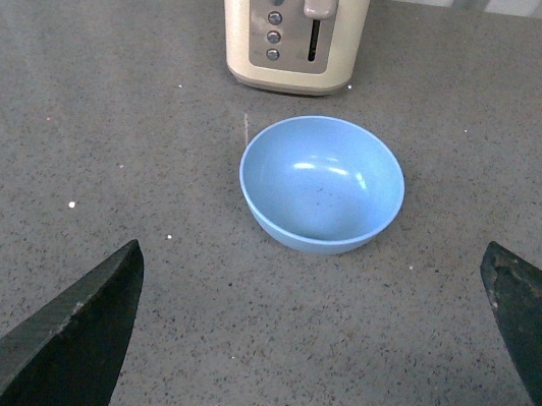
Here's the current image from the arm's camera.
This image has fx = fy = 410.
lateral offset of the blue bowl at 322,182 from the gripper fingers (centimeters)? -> Right by 4.1cm.
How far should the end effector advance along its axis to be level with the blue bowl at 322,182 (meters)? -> 0.252m.
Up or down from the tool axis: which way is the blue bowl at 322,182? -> Down.
